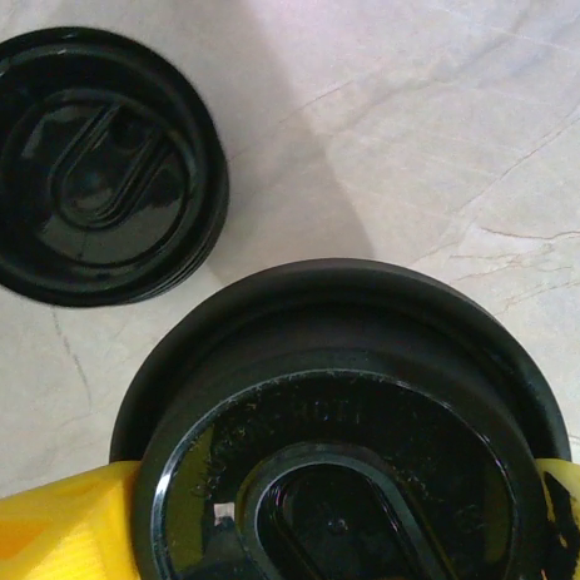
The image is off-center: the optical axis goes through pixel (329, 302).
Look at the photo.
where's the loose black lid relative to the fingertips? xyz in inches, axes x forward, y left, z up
3.2, 3.5, 3.3
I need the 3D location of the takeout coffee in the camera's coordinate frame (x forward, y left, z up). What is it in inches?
3.4, 0.0, -1.3
